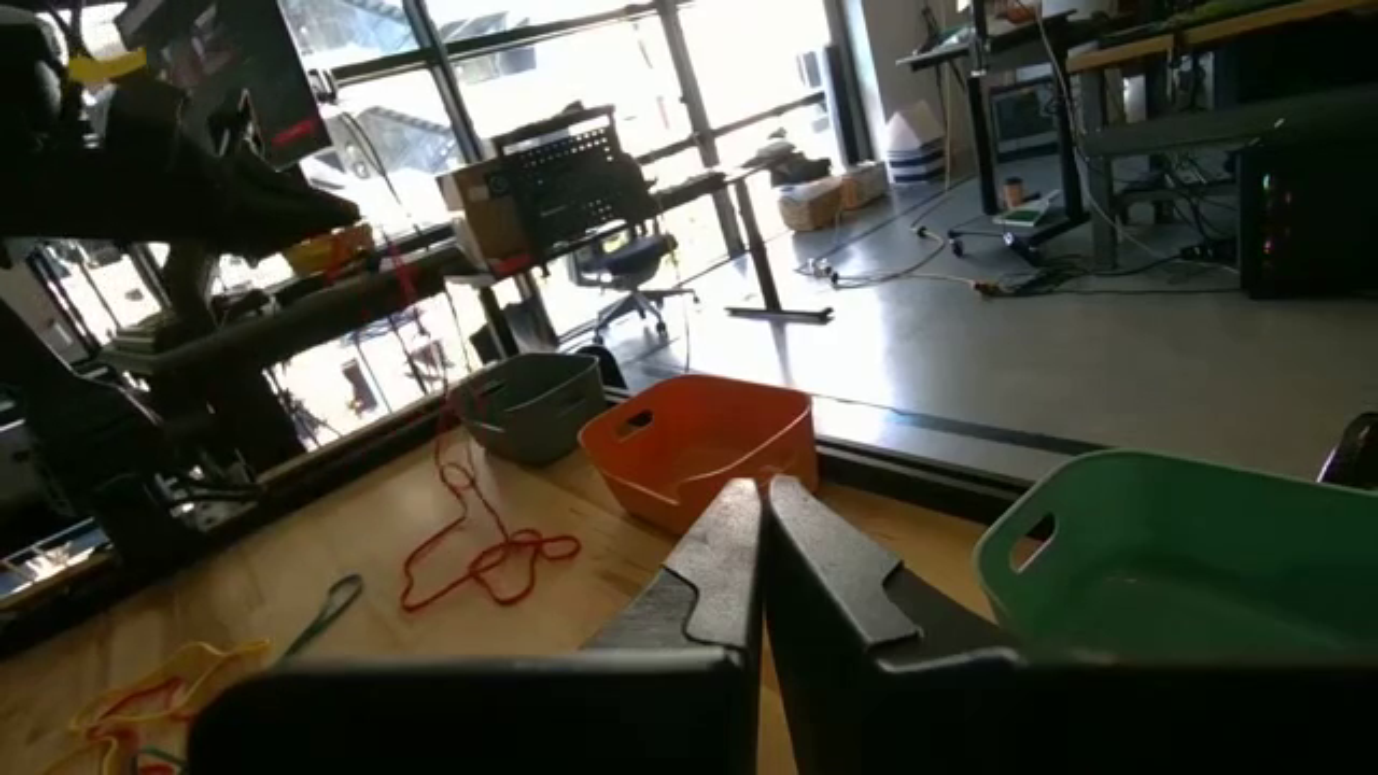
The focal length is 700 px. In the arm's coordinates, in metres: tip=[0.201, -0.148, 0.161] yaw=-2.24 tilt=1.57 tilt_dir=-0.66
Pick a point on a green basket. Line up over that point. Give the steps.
Green basket: at (1202, 562)
Going straight down, the gripper lands: below the picture
Gap right in the picture: about 0.151 m
Gap up in the picture: about 0.137 m
Picture right, in the arm's axes = (cos(yaw), sin(yaw)) = (cos(-2.24), sin(-2.24)) = (-0.620, -0.784)
Picture up, in the arm's axes = (-sin(yaw), cos(yaw)) = (0.784, -0.620)
Move = gap right * picture right + gap up * picture up = 0.151 * (-0.620, -0.784) + 0.137 * (0.784, -0.620) = (0.014, -0.203) m
Target = tip + move = (0.201, -0.148) + (0.014, -0.203) = (0.215, -0.351) m
Distance to move = sqrt(0.014^2 + (-0.203)^2) = 0.203 m
Already lined up (within 0.02 m)? 0.203 >= 0.02, so no
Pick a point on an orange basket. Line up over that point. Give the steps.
Orange basket: at (705, 431)
Going straight down, the gripper lands: below the picture
Gap right in the picture: about -0.053 m
Gap up in the picture: about 0.376 m
Picture right, in the arm's axes = (cos(yaw), sin(yaw)) = (cos(-2.24), sin(-2.24)) = (-0.620, -0.784)
Picture up, in the arm's axes = (-sin(yaw), cos(yaw)) = (0.784, -0.620)
Move = gap right * picture right + gap up * picture up = -0.053 * (-0.620, -0.784) + 0.376 * (0.784, -0.620) = (0.328, -0.192) m
Target = tip + move = (0.201, -0.148) + (0.328, -0.192) = (0.529, -0.340) m
Distance to move = sqrt(0.328^2 + (-0.192)^2) = 0.380 m
Already lined up (within 0.02 m)? 0.380 >= 0.02, so no
